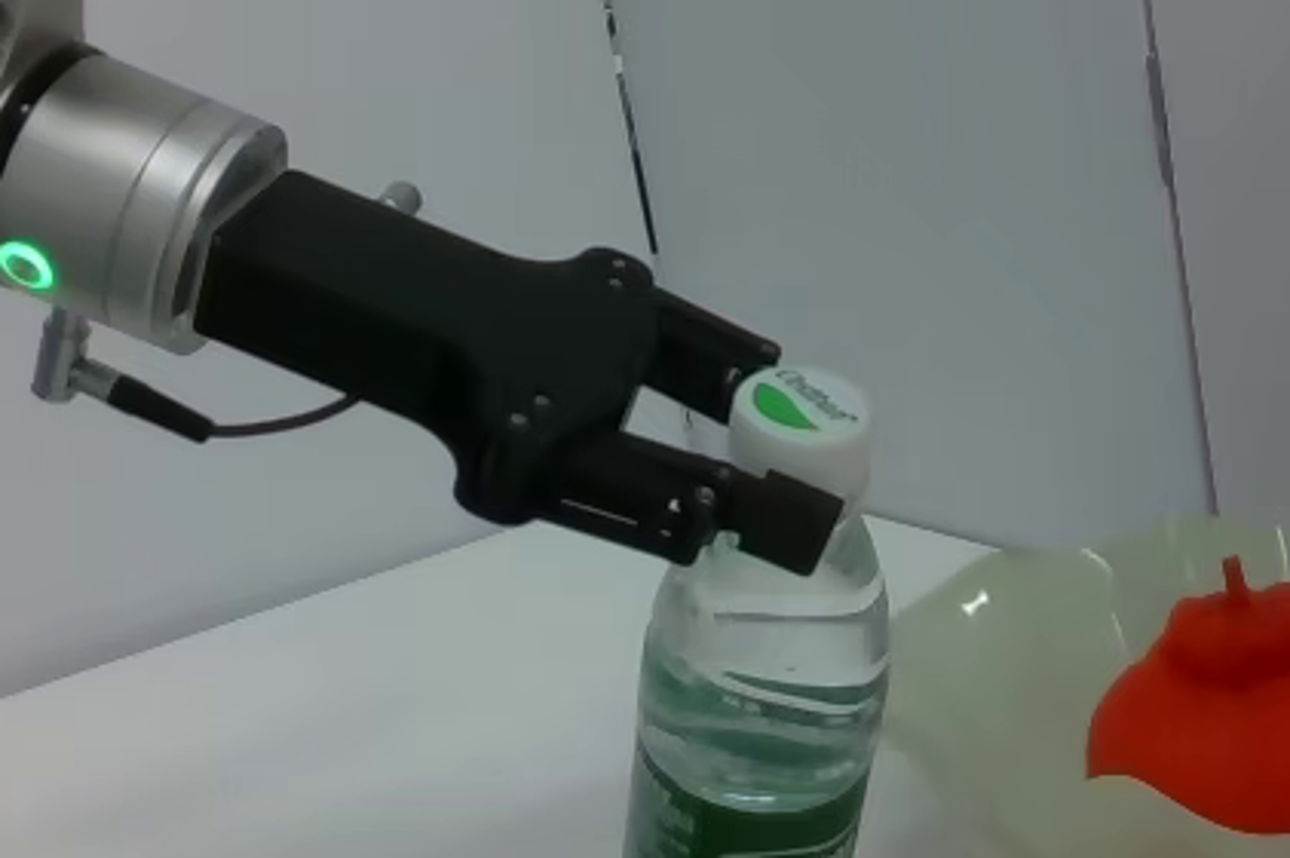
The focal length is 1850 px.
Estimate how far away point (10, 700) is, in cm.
87.7
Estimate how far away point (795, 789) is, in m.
0.461
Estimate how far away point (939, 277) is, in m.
0.824
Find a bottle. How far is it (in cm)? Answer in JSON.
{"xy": [761, 657], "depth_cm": 45.6}
